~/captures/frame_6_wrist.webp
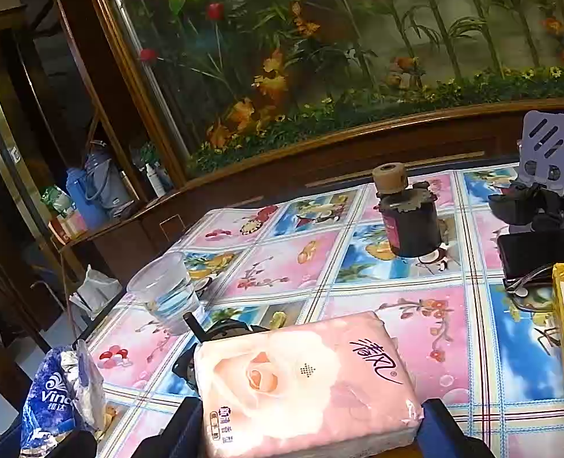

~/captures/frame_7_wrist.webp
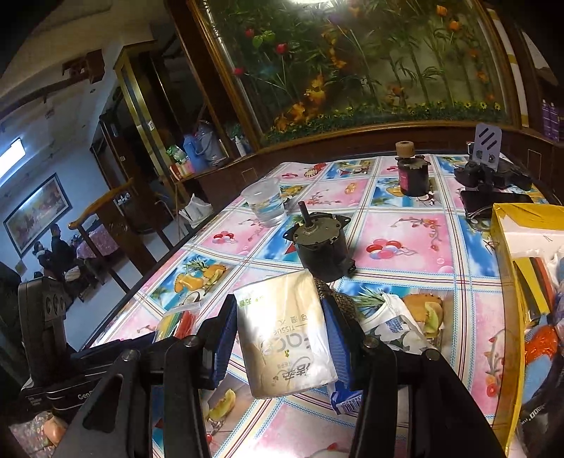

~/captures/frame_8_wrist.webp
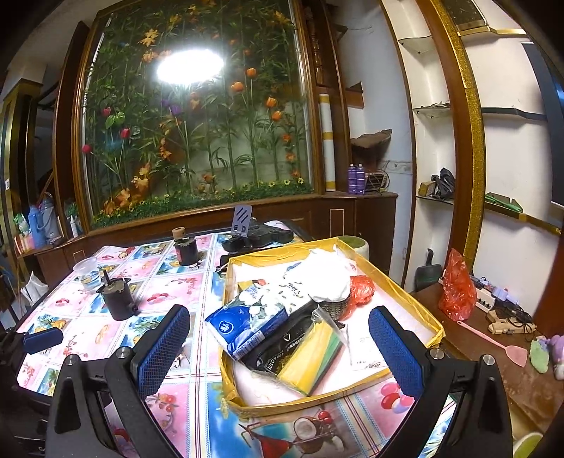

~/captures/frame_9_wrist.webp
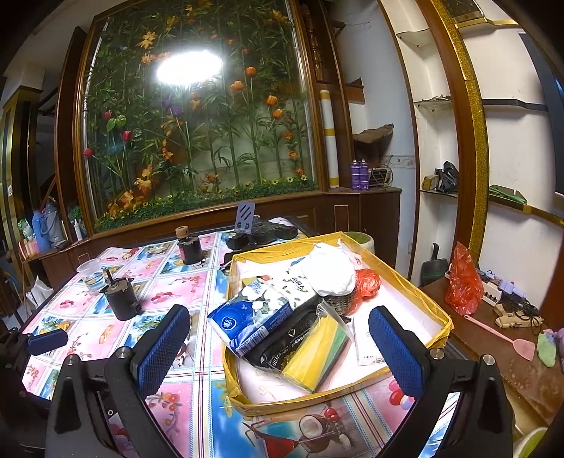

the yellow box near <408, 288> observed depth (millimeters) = 242
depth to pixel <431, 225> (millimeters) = 1114
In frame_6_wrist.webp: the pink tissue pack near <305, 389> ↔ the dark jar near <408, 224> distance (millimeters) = 262
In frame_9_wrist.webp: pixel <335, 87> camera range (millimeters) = 1348
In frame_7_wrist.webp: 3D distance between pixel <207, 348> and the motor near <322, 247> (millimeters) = 166
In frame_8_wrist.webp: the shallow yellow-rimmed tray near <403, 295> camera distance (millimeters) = 248
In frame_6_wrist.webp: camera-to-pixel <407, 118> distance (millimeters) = 1136
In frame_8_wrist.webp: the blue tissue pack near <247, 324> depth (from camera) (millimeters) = 201
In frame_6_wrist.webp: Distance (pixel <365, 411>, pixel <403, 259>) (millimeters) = 274
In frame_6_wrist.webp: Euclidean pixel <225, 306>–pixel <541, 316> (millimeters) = 326
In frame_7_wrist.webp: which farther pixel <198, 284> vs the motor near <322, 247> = pixel <198, 284>
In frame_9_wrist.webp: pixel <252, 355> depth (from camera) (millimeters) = 189
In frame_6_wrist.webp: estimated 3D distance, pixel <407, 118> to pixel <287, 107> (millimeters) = 458
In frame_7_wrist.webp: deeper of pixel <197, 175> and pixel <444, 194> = pixel <197, 175>
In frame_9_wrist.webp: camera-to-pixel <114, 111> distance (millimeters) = 1008
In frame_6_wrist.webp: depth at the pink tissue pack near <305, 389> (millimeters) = 106
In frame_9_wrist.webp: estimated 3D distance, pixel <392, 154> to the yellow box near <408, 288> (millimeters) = 1629
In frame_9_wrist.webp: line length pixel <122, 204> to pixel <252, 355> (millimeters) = 1576
